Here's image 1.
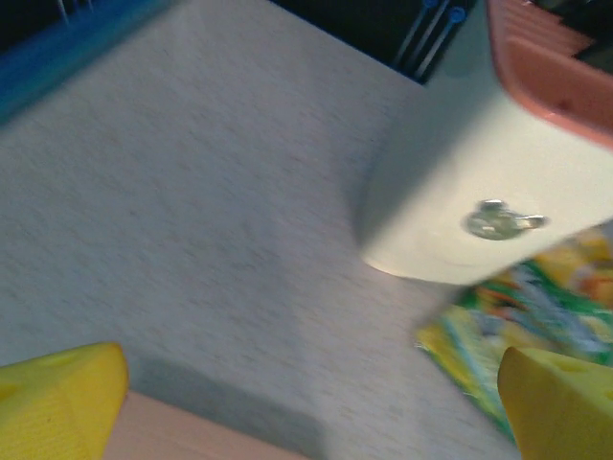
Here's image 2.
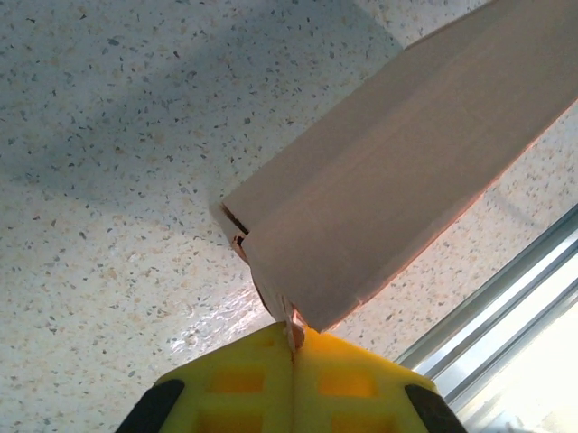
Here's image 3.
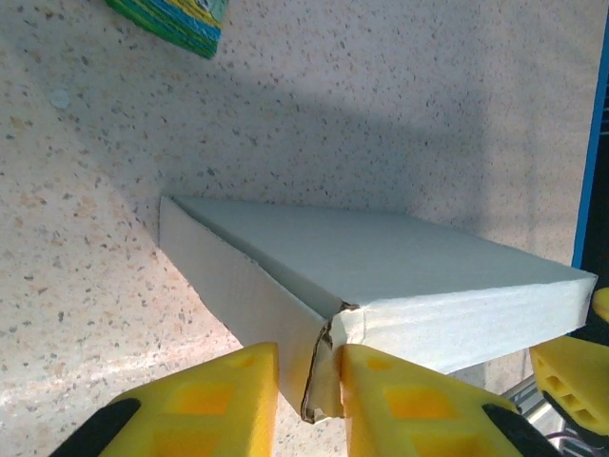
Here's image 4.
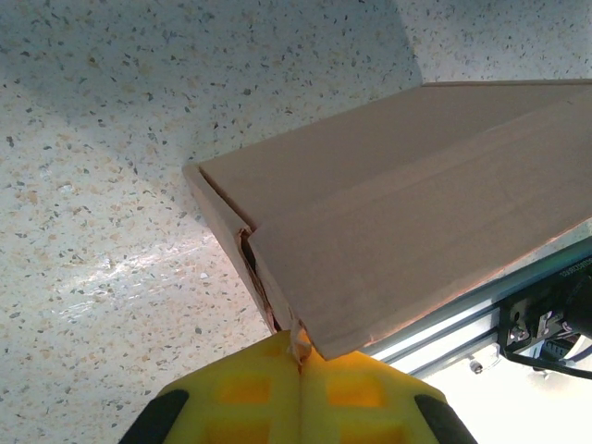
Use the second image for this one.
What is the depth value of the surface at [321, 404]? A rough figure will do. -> Roughly 6 cm
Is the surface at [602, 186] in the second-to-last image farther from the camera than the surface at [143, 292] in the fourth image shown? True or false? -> True
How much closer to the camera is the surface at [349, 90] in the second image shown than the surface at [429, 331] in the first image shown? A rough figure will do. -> 11 cm
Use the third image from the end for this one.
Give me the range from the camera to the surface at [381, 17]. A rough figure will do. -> Roughly 21 cm
